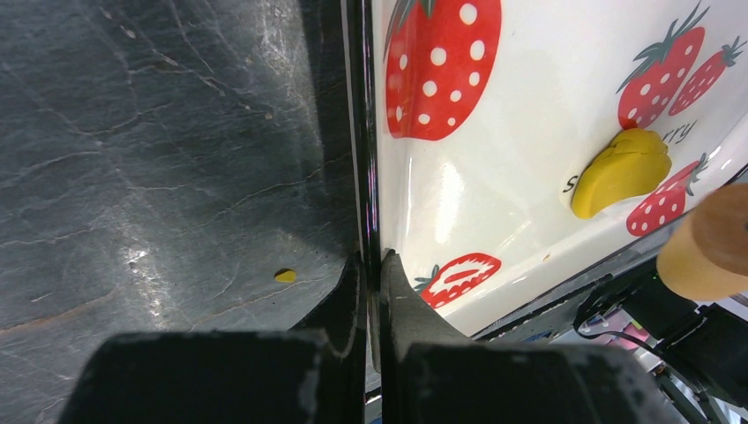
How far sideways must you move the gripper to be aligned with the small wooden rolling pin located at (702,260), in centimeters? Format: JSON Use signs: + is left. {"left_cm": -15.0}
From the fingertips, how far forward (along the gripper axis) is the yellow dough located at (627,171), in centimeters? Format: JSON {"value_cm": 6.4}
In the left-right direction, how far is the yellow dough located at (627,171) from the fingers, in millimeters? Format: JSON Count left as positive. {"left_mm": -134}
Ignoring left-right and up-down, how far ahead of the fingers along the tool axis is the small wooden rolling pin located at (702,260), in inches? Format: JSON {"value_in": 0.5}
